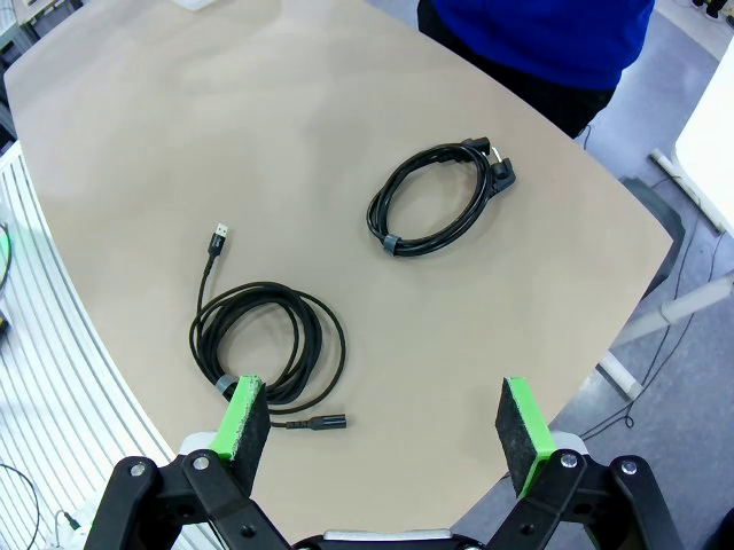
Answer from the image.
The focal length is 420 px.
(1) Work out how far the larger coil @ column 262, row 290 is from the camera's viewpoint.
[1] 0.398 metres
[2] 0.695 metres
[3] 2.127 metres
[4] 1.216 metres
Solution: 1
(2) Which has the lower depth value, the small coil @ column 390, row 242 or the surface at column 596, row 414?
[1] the small coil @ column 390, row 242
[2] the surface at column 596, row 414
Solution: 1
(3) Please compute the straight-line distance between the small coil @ column 390, row 242 and the larger coil @ column 262, row 290.
[1] 0.135 metres
[2] 0.538 metres
[3] 0.068 metres
[4] 0.270 metres
Solution: 1
(4) So how far away from us is the surface at column 403, row 75 in this picture?
[1] 0.066 metres
[2] 0.260 metres
[3] 0.513 metres
[4] 0.131 metres
Solution: 3
(5) Camera distance of the surface at column 387, row 146?
[1] 0.473 metres
[2] 0.292 metres
Solution: 1
(6) How distant is the surface at column 403, row 75 from the surface at column 596, row 414?
[1] 5.465 metres
[2] 2.573 metres
[3] 1.211 metres
Solution: 3
(7) i need the depth for the surface at column 318, row 492
[1] 0.176 metres
[2] 0.087 metres
[3] 0.354 metres
Solution: 3
